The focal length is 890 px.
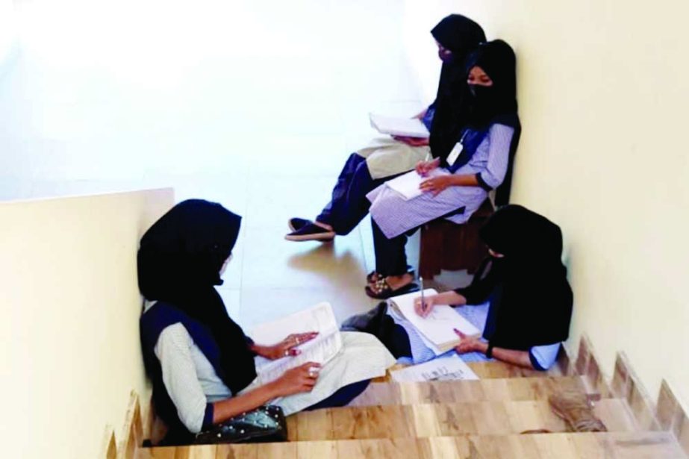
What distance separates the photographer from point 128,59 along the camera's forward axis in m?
6.54

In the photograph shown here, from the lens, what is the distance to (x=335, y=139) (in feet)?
17.8

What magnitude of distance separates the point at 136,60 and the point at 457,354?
13.5 feet

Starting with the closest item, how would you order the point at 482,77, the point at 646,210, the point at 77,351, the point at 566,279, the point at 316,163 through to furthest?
the point at 77,351 → the point at 646,210 → the point at 566,279 → the point at 482,77 → the point at 316,163

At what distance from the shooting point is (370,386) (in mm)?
3059

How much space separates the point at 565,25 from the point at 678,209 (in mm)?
1136

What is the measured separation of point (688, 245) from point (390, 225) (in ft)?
5.94

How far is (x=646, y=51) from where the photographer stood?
8.09ft

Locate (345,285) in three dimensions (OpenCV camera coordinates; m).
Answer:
(0.01, 0.26, 4.09)

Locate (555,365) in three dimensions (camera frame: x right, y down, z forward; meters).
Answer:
(0.77, 0.49, 3.23)

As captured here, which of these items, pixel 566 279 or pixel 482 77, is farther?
pixel 482 77

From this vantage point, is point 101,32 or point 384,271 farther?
point 101,32

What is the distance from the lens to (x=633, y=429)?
258 centimetres

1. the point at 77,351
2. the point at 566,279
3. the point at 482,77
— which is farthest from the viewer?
the point at 482,77

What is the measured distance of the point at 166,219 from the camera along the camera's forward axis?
104 inches

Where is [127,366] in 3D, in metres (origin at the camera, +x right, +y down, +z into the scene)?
(-0.59, 0.37, 2.39)

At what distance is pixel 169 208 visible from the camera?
116 inches

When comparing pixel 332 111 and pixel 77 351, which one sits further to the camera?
pixel 332 111

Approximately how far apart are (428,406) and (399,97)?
11.9 feet

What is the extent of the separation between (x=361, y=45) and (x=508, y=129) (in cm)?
351

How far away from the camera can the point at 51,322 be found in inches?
66.3

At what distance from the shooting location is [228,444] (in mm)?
2383

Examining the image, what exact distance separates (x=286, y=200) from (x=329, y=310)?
163cm
